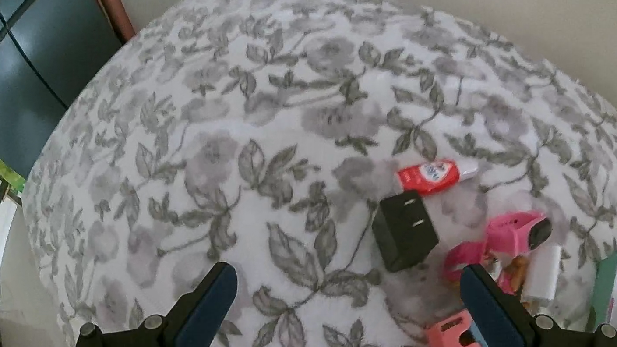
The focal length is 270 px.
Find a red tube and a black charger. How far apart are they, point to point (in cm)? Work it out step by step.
Red tube: at (419, 176), depth: about 20.5 cm
Black charger: at (403, 234), depth: about 15.6 cm
Offset across the image: about 4.3 cm
Depth offset = 20.5 - 15.6 = 4.9 cm
Distance = sqrt(offset across the image^2 + depth offset^2) = sqrt(4.3^2 + 4.9^2) = 6.5 cm
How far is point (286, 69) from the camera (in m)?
0.292
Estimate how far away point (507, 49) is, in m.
0.309
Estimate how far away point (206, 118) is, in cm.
26.6
